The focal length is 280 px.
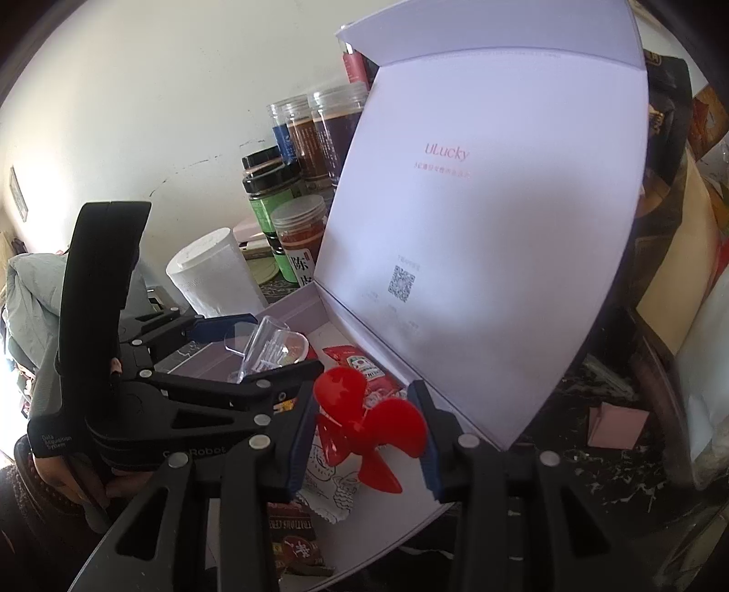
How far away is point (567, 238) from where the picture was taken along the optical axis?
97 mm

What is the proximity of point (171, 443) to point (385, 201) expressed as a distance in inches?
7.50

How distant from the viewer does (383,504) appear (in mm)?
164

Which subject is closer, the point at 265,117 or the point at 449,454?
the point at 449,454

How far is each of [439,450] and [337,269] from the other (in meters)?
0.190

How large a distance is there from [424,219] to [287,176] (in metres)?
0.201

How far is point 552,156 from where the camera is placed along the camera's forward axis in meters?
0.095

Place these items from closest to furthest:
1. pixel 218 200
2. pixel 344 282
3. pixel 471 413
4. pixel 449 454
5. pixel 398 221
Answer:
pixel 449 454 < pixel 471 413 < pixel 398 221 < pixel 344 282 < pixel 218 200

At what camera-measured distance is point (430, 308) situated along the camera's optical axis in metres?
0.163

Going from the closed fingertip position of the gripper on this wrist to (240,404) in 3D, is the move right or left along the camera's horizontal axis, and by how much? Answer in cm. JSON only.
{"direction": "left", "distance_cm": 5.4}

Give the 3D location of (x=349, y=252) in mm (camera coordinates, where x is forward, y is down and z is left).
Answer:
(225, -52, 10)

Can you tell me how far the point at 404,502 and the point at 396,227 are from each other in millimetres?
191

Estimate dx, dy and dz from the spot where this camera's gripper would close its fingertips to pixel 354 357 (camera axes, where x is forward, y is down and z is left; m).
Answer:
(0.108, 0.000, 0.007)

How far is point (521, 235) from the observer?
0.116 meters

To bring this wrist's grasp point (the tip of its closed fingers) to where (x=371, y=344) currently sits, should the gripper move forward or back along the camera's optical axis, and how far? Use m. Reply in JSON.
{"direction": "forward", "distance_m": 0.091}

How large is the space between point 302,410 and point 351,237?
162mm

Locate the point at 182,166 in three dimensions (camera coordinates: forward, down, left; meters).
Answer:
(0.420, -0.300, 0.362)

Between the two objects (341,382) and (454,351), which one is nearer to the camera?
(341,382)

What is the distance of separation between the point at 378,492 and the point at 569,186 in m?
0.219

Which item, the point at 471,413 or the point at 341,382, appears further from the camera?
the point at 471,413

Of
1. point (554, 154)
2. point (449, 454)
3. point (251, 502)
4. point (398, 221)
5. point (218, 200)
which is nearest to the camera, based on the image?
point (251, 502)

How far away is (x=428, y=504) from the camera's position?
158 mm

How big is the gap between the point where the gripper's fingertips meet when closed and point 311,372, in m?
0.039

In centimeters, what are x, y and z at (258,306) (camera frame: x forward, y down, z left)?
(26.7, -0.9, 10.3)

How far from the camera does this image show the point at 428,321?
0.165 metres

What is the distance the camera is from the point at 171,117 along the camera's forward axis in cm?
34.2

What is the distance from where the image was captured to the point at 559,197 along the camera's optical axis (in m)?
0.097
